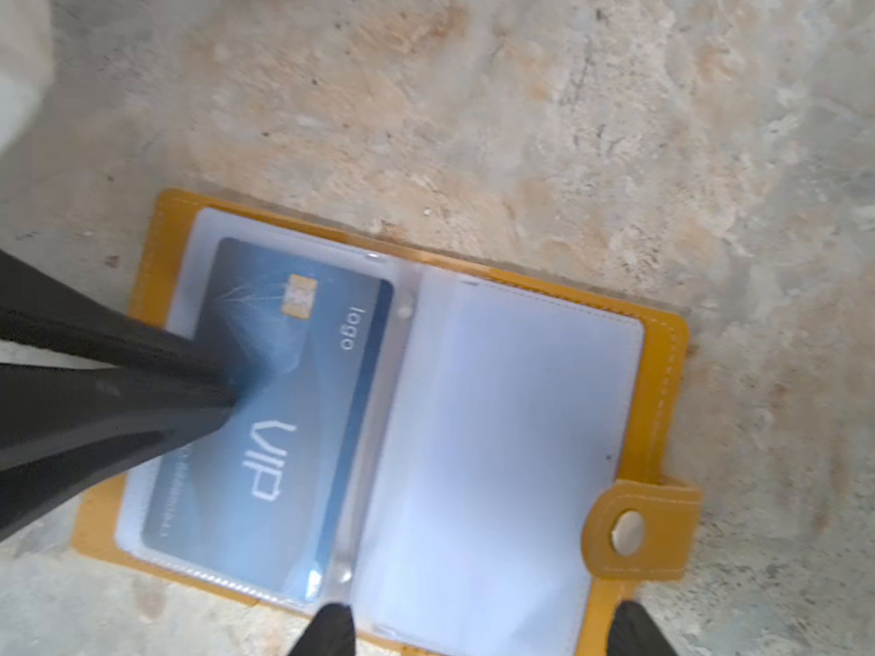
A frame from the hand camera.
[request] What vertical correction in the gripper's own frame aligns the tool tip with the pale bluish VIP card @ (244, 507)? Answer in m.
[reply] down 0.041 metres
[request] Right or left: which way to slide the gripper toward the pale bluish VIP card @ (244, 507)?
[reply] left
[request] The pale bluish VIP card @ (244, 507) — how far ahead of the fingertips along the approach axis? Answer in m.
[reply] roughly 0.068 metres
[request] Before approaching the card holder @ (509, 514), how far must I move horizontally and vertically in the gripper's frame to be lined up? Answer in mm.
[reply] right 13 millimetres and down 40 millimetres
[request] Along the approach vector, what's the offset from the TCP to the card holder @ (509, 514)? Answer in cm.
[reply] roughly 6.3 centimetres
